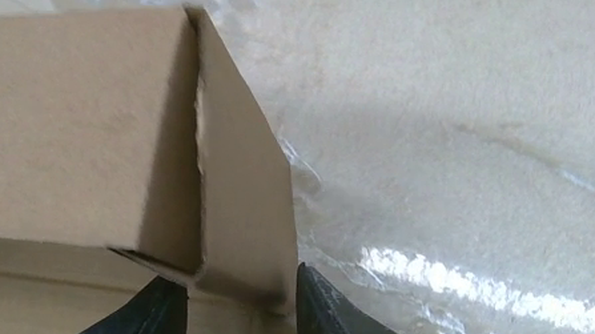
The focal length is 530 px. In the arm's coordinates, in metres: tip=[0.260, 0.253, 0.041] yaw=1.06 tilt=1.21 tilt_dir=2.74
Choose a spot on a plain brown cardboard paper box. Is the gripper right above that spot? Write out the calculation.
Plain brown cardboard paper box: at (8, 148)
Where the gripper would land: (240, 278)
Gap right in the image ≈ -0.026 m
Gap up in the image ≈ 0.013 m
Image right, in the arm's axes = (cos(yaw), sin(yaw)) = (cos(1.06), sin(1.06)) = (0.489, 0.872)
Image up, in the arm's axes = (-sin(yaw), cos(yaw)) = (-0.872, 0.489)
Move = gap right × image right + gap up × image up = -0.026 × (0.489, 0.872) + 0.013 × (-0.872, 0.489) = (-0.024, -0.016) m
Goal = tip + move = (0.260, 0.253) + (-0.024, -0.016) = (0.236, 0.237) m
Distance to move = √((-0.024)² + (-0.016)²) = 0.029 m
Lined up (within 0.02 m)? 0.029 ≥ 0.02, so no
